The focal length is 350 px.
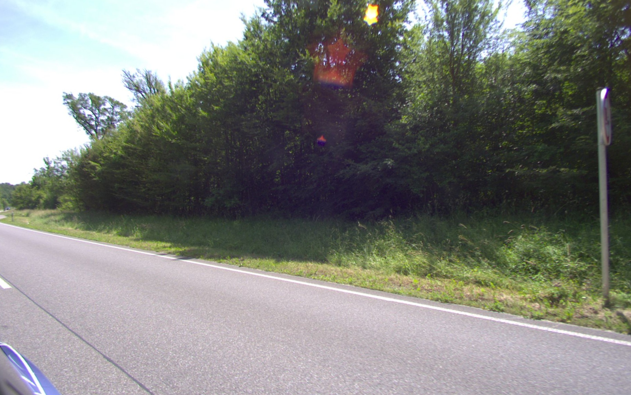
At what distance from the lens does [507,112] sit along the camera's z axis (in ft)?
35.9

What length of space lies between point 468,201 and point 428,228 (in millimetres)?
2540

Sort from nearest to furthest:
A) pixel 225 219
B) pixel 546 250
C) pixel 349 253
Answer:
pixel 546 250 → pixel 349 253 → pixel 225 219

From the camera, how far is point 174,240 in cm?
1540

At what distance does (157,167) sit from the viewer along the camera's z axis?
24432 mm

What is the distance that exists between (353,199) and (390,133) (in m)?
3.18

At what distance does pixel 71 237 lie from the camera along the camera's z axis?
58.4 feet

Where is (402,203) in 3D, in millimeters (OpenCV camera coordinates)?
(3632, 229, 14612)

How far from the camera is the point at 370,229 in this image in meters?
11.5

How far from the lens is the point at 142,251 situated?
11657mm

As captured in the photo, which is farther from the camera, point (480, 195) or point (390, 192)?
point (390, 192)

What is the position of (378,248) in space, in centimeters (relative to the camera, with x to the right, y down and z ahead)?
(176, 141, 987)

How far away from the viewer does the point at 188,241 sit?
1510cm

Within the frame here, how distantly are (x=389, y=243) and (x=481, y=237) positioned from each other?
238cm

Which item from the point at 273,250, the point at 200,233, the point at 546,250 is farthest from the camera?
the point at 200,233

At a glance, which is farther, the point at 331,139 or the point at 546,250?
the point at 331,139

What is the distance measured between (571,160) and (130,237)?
19129 millimetres

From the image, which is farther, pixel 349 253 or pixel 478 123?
pixel 478 123

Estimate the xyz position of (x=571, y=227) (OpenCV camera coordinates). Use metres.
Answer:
(6.32, 0.73, 8.76)

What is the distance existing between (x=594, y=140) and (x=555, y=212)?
106 inches

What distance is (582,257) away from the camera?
7.33m

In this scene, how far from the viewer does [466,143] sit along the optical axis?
37.7ft

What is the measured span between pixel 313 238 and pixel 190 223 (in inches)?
418
